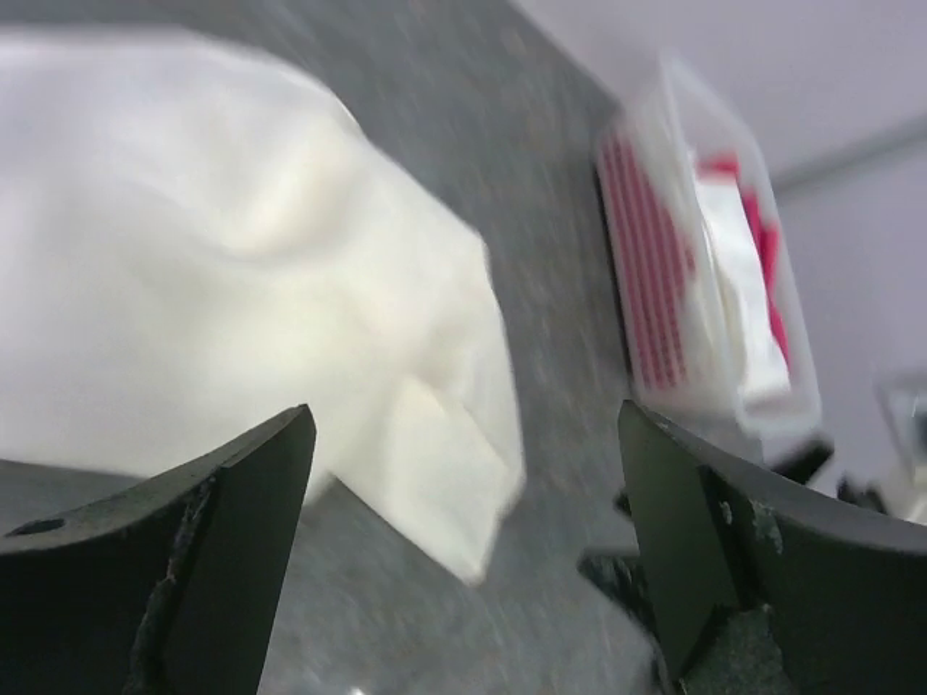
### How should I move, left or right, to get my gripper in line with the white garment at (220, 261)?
Left, that's it.

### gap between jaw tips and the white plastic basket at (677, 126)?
Looks like 0.435 m.

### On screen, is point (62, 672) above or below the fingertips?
Point (62, 672) appears below the fingertips in the photo.

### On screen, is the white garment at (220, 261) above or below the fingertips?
The white garment at (220, 261) appears above the fingertips in the photo.

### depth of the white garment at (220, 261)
Roughly 0.239 m.

